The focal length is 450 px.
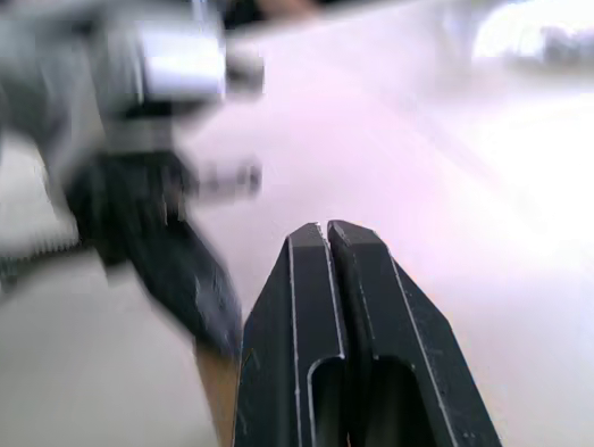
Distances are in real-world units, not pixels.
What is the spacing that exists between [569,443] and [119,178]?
0.21 m

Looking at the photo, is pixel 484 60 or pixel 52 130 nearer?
pixel 52 130

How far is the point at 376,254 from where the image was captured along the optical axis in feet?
0.25

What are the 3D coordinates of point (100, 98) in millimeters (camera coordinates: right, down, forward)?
(-70, -44, 155)

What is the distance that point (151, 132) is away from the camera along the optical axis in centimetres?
16.4

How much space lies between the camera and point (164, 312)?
15.7 cm

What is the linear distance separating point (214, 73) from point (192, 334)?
8.9 centimetres

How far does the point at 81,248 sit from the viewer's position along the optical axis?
17.3cm

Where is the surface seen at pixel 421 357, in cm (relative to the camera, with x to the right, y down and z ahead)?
(1.7, 1.8, 6.1)

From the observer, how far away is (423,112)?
1.286ft

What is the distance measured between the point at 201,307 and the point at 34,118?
0.11 metres

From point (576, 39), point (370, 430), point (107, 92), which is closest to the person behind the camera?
point (370, 430)

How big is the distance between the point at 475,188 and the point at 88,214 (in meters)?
0.25

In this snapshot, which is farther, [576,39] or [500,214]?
[576,39]

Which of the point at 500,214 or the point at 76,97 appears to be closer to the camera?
the point at 76,97

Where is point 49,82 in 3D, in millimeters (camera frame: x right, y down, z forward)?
(-102, -58, 178)

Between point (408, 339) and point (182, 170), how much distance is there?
0.14m

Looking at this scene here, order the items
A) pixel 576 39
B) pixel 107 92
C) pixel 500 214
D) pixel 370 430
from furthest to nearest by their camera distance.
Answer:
1. pixel 576 39
2. pixel 500 214
3. pixel 107 92
4. pixel 370 430

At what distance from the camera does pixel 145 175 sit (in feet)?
0.56

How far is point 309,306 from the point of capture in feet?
0.22

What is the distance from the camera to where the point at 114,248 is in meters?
0.18

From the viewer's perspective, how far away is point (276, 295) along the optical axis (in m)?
0.07
